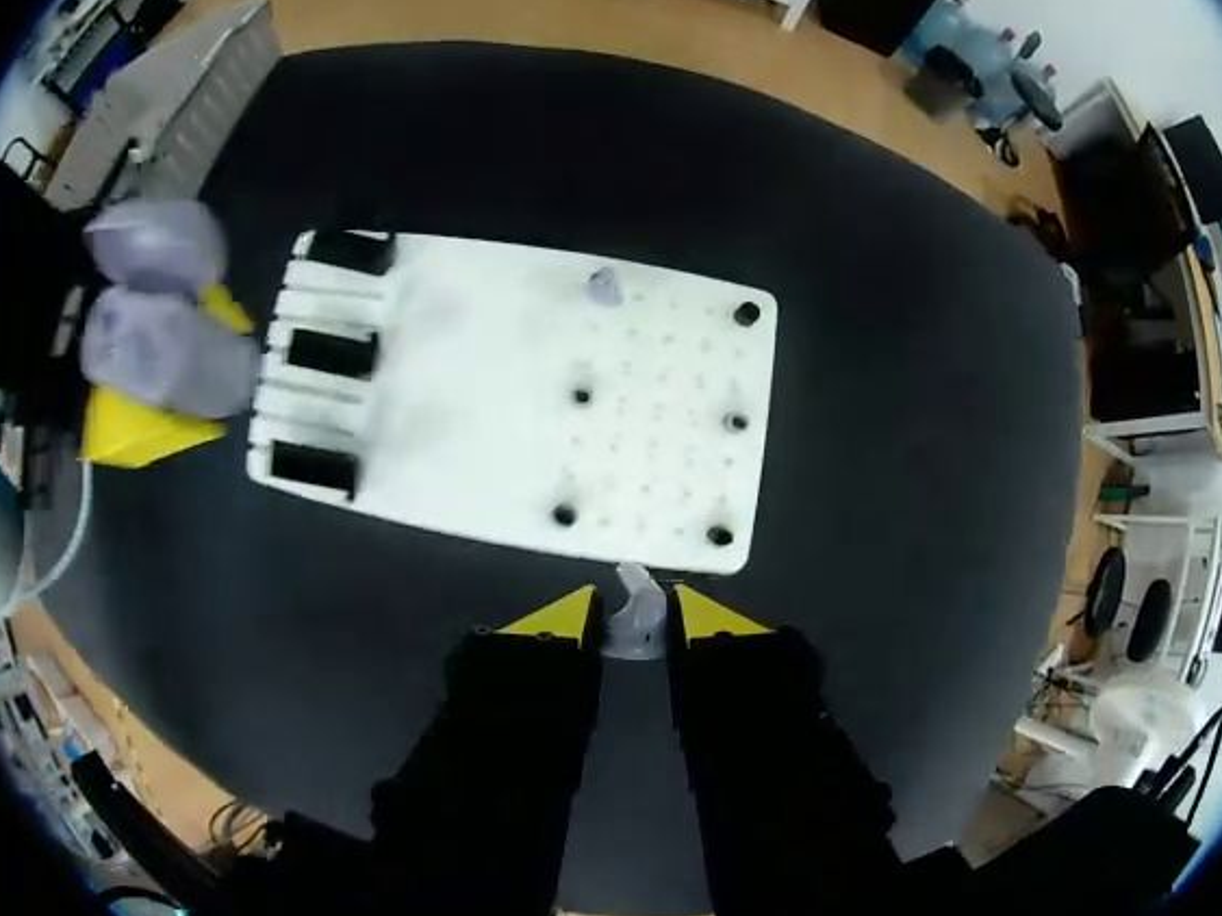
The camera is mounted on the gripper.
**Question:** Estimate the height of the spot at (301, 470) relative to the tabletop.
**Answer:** 2.8cm.

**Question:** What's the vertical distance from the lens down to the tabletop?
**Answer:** 23.9cm.

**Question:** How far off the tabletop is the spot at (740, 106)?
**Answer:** 0.0cm.

